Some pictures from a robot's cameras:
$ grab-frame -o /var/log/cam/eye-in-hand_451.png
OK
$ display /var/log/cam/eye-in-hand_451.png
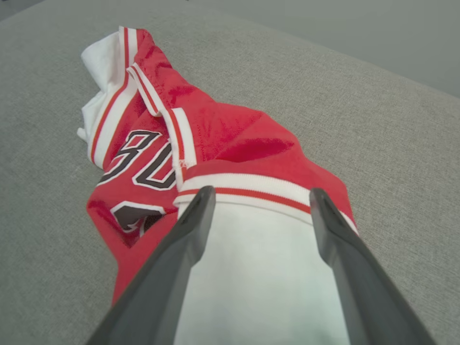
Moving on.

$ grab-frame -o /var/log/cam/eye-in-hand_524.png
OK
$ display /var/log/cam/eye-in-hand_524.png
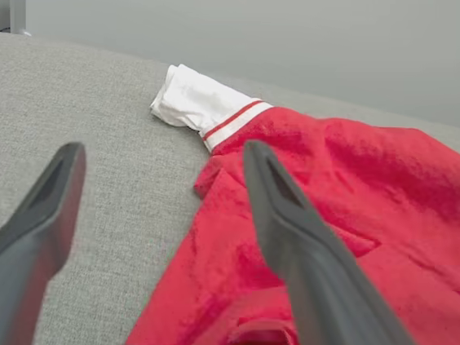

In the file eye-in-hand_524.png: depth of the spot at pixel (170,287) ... 21.2 centimetres
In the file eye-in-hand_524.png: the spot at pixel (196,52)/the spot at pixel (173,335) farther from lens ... The spot at pixel (196,52)
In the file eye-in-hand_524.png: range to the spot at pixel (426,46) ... 69.2 centimetres
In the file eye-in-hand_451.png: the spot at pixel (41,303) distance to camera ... 17.9 centimetres
